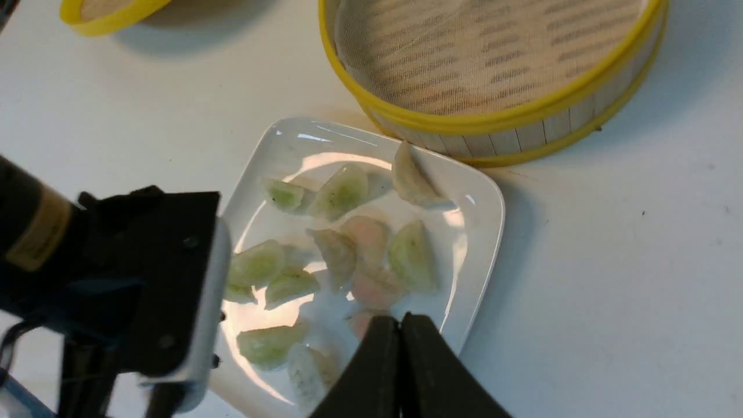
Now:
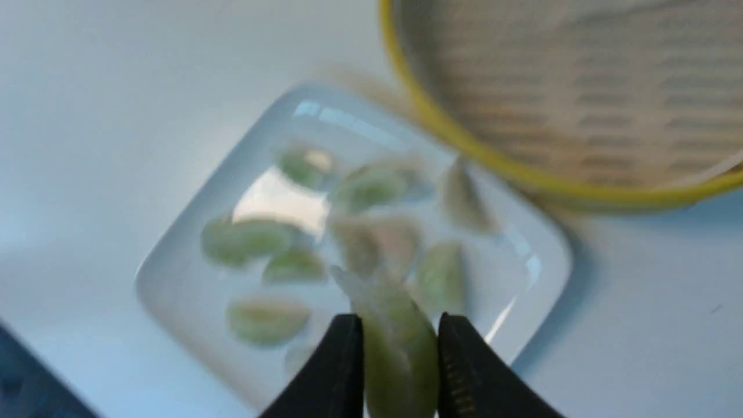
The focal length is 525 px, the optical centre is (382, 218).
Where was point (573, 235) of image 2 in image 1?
[512, 186]
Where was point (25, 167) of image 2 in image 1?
hidden
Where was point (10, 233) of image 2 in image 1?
hidden
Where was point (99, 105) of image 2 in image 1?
hidden
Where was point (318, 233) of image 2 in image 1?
[306, 246]
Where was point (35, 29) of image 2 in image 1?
[79, 166]
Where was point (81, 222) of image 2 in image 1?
hidden
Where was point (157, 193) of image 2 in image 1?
hidden
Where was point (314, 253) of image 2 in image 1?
[307, 263]
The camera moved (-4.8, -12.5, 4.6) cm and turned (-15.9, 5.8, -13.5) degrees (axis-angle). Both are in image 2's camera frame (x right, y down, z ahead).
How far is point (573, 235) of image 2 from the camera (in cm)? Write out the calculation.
Same point in image 1: (512, 186)
Lens distortion: small
With the camera's turn undone = (512, 186) rotated by (15.9, -5.8, 13.5) degrees = (483, 64)
Parallax in y = 64 - 235 = -171 px
Pixels from centre = 64 - 218 = -154 px
Depth = (focal length × move down - pixels from centre × move ahead) / parallax = (525 × (-12.5) - (-154) × 4.6) / (-171) = (-6562.5 - (-708.4)) / (-171) = -5854.1 / (-171) = 34.2 cm
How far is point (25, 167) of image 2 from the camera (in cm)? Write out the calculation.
Same point in image 1: hidden, so can't triangulate
Estimated depth ≈ 42.9 cm
